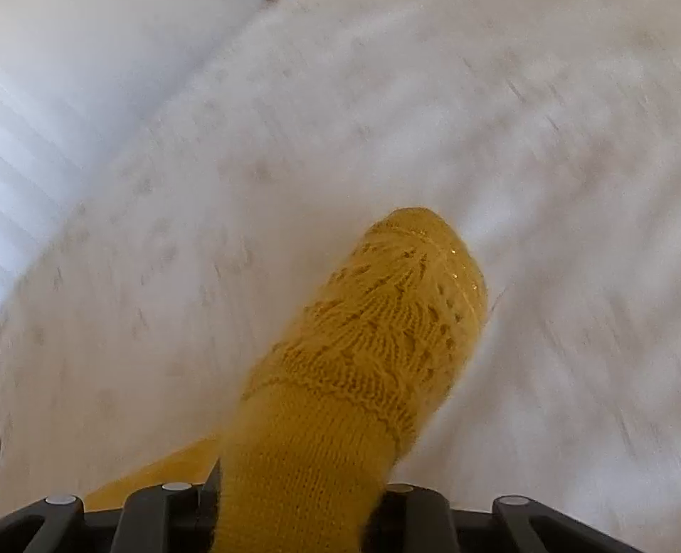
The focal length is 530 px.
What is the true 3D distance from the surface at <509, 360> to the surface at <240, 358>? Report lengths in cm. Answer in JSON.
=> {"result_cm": 20.0}
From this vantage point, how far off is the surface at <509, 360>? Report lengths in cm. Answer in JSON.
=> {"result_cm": 24.5}
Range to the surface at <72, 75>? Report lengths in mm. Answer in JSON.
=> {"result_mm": 1358}
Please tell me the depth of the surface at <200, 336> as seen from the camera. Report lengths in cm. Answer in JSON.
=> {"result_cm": 42.2}
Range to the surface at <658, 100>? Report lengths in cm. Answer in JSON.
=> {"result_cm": 29.3}
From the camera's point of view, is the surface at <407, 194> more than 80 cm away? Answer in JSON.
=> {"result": false}
